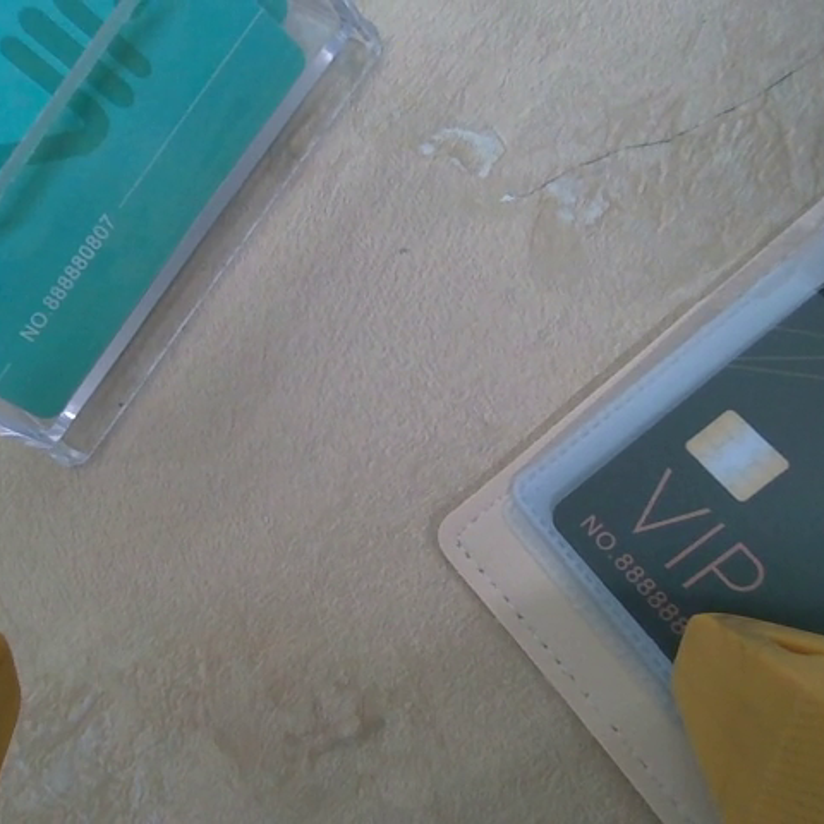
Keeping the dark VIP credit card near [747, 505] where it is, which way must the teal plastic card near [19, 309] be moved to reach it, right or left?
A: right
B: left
A: right
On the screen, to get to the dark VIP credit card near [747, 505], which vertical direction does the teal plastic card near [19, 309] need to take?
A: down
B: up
A: down
